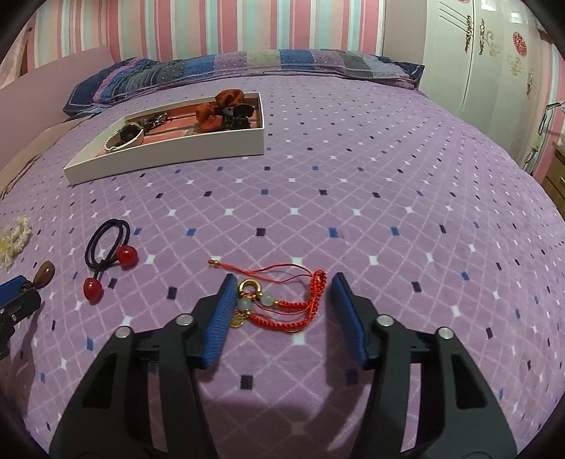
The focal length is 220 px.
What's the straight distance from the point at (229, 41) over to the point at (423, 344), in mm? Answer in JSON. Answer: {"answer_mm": 1850}
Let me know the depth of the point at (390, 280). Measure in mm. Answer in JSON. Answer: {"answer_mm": 127}
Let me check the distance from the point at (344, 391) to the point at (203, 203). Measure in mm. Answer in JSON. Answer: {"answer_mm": 175}
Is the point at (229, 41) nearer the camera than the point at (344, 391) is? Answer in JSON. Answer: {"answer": false}
